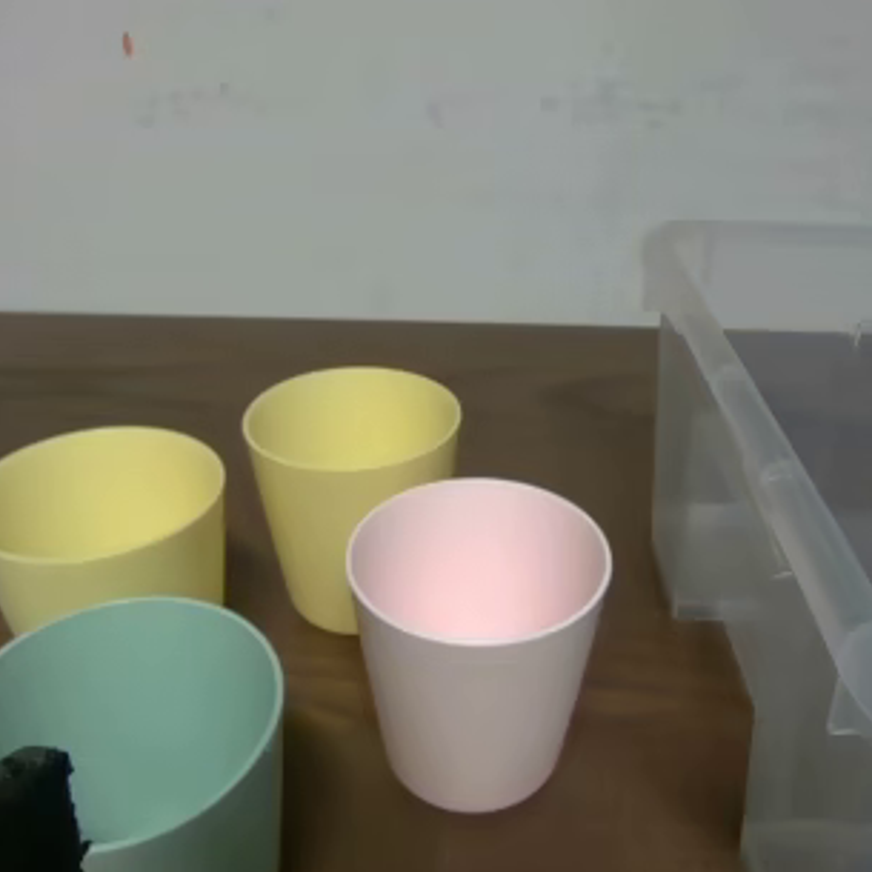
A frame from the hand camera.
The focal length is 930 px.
Which direction, right or left, gets the mint cup at pixel 141,687 over to the pink cup at pixel 478,556?
a: right
b: left
Answer:
a
Is the pink cup at pixel 478,556 narrow enough to fit between the fingers when they open to 3 cm?
a: No
b: Yes
Answer:
a
To head to the mint cup at pixel 141,687, should the pink cup at pixel 478,556 move down or up in the image?
a: up
b: down
Answer:
b
